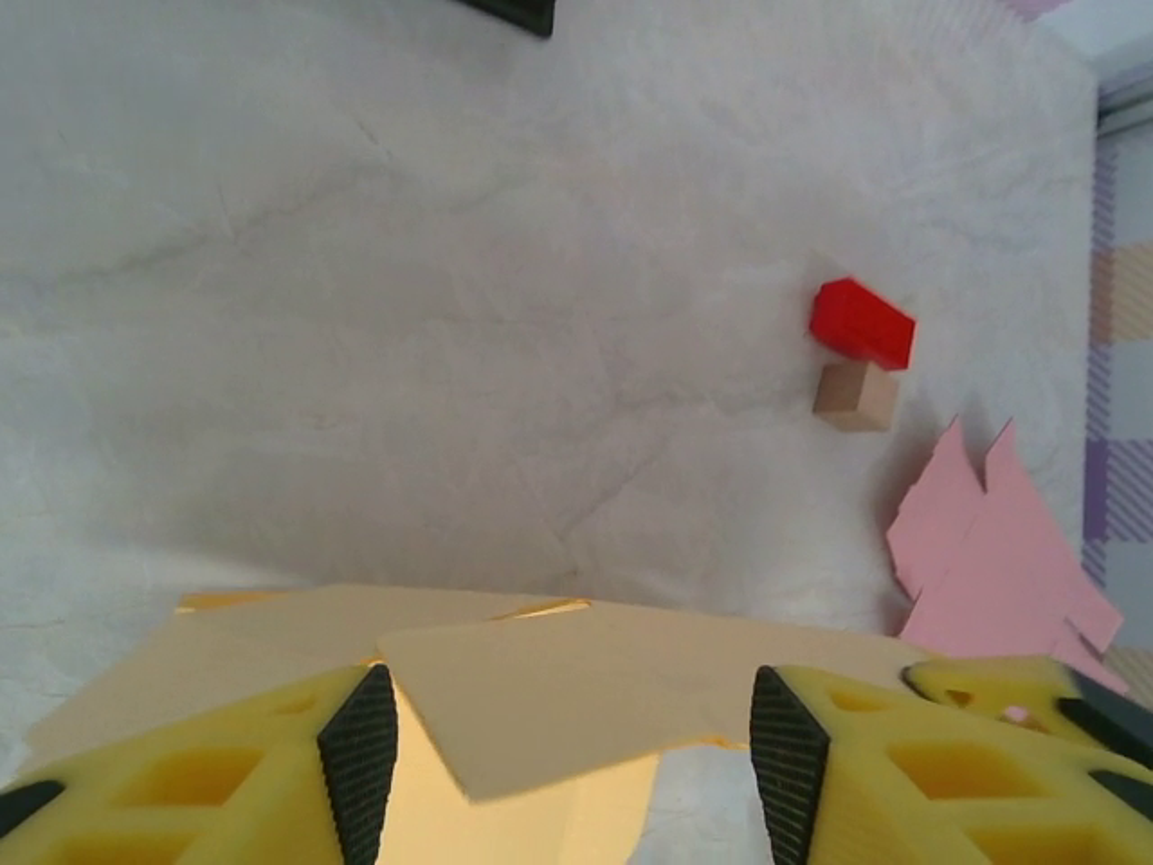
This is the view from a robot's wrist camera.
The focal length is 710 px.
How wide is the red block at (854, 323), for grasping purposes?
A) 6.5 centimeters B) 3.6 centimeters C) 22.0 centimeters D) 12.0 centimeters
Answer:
B
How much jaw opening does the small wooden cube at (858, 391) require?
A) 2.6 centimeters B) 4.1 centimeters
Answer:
B
